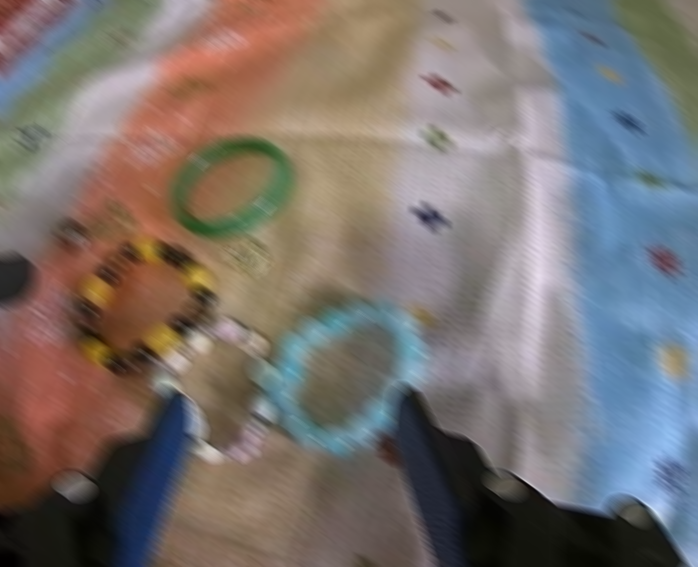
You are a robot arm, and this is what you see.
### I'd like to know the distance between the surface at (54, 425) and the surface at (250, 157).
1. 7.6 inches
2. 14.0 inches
1.

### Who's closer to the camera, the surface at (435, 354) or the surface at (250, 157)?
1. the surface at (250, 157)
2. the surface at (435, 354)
2.

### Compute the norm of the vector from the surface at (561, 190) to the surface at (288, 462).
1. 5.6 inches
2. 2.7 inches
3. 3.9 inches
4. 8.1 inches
4.

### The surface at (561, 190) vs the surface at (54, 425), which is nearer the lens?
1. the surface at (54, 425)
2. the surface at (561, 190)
1.

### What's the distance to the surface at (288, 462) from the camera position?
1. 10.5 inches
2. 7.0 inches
2.

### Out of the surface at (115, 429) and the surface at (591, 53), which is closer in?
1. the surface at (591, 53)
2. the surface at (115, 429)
2.

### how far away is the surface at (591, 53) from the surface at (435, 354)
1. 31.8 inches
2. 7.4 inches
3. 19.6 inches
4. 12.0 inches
4.

